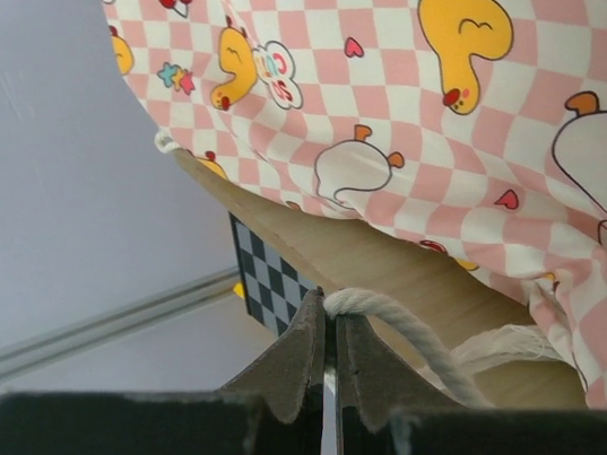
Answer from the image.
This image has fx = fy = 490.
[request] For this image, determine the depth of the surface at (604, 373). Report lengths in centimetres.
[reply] ~14 cm
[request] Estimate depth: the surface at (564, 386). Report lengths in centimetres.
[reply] ~18 cm
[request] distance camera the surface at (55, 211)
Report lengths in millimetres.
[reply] ~566 mm
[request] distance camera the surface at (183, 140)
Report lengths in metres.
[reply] ~0.31 m
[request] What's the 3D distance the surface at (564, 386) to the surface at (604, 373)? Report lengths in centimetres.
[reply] ~5 cm
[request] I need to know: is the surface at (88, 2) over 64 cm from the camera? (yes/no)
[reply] no
